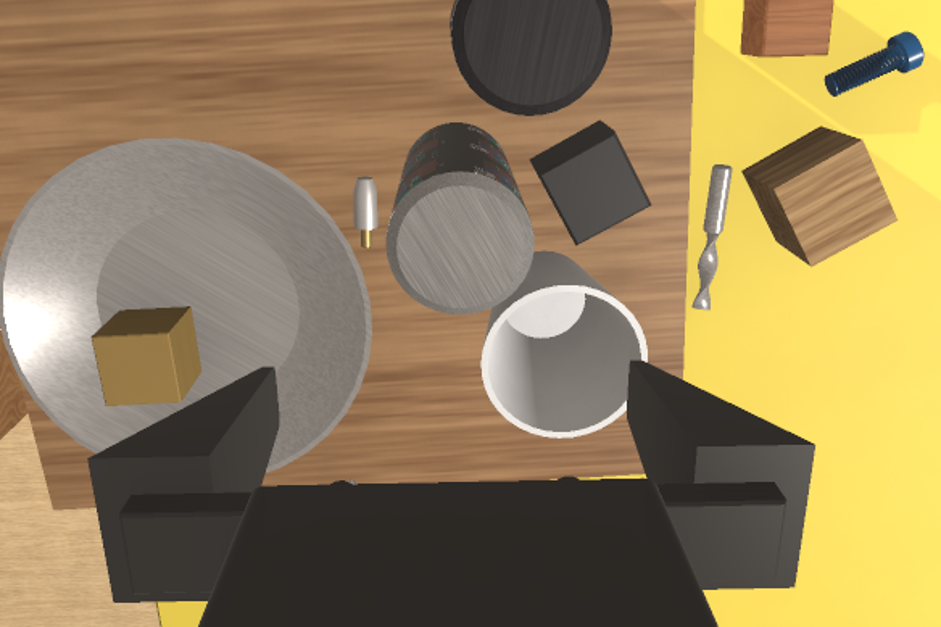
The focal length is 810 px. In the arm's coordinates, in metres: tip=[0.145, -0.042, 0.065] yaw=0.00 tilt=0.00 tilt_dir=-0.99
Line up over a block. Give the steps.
Block: pixel (590, 181)
Spot straight below the gripper: (450, 241)
Offset right in the image ≈ 0.065 m
Offset up in the image ≈ 0.001 m
Image right, in the arm's axes = (cos(yaw), sin(yaw)) = (cos(0.00), sin(0.00)) = (1.000, 0.000)
Image up, in the arm's axes = (-sin(yaw), cos(yaw)) = (0.000, 1.000)
Move = offset right × image right + offset up × image up = 0.065 × (1.000, 0.000) + 0.001 × (0.000, 1.000) = (0.065, 0.001) m
Goal = tip + move = (0.145, -0.042) + (0.065, 0.001) = (0.210, -0.041) m
Distance to move = √(0.065² + 0.001²) = 0.065 m
Lined up before moving (within 0.02 m)? 0.065 ≥ 0.02, so no
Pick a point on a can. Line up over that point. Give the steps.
Can: pixel (458, 223)
Spot straight below the gripper: (450, 241)
Offset right in the image ≈ 0.003 m
Offset up in the image ≈ 0.006 m
Image right, in the arm's axes = (cos(yaw), sin(yaw)) = (cos(0.00), sin(0.00)) = (1.000, 0.000)
Image up, in the arm's axes = (-sin(yaw), cos(yaw)) = (0.000, 1.000)
Move = offset right × image right + offset up × image up = 0.003 × (1.000, 0.000) + 0.006 × (0.000, 1.000) = (0.003, 0.006) m
Goal = tip + move = (0.145, -0.042) + (0.003, 0.006) = (0.148, -0.036) m
Distance to move = √(0.003² + 0.006²) = 0.007 m
Lined up before moving (within 0.02 m)? 0.007 < 0.02, so yes
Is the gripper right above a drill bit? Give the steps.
Drill bit: pixel (713, 231)
Spot straight below the gripper: (450, 241)
Offset right in the image ≈ 0.136 m
Offset up in the image ≈ -0.033 m
Image right, in the arm's axes = (cos(yaw), sin(yaw)) = (cos(0.00), sin(0.00)) = (1.000, 0.000)
Image up, in the arm's axes = (-sin(yaw), cos(yaw)) = (0.000, 1.000)
Move = offset right × image right + offset up × image up = 0.136 × (1.000, 0.000) + (-0.033) × (0.000, 1.000) = (0.136, -0.033) m
Goal = tip + move = (0.145, -0.042) + (0.136, -0.033) = (0.281, -0.075) m
Distance to move = √(0.136² + (-0.033)²) = 0.140 m
Lined up (within 0.02 m)? 0.140 ≥ 0.02, so no
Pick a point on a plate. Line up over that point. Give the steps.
Plate: pixel (197, 257)
Spot straight below the gripper: (450, 241)
Offset right in the image ≈ -0.130 m
Offset up in the image ≈ -0.044 m
Image right, in the arm's axes = (cos(yaw), sin(yaw)) = (cos(0.00), sin(0.00)) = (1.000, 0.000)
Image up, in the arm's axes = (-sin(yaw), cos(yaw)) = (0.000, 1.000)
Move = offset right × image right + offset up × image up = -0.130 × (1.000, 0.000) + (-0.044) × (0.000, 1.000) = (-0.130, -0.044) m
Goal = tip + move = (0.145, -0.042) + (-0.130, -0.044) = (0.015, -0.086) m
Distance to move = √((-0.130)² + (-0.044)²) = 0.137 m
Lined up before moving (within 0.02 m)? 0.137 ≥ 0.02, so no
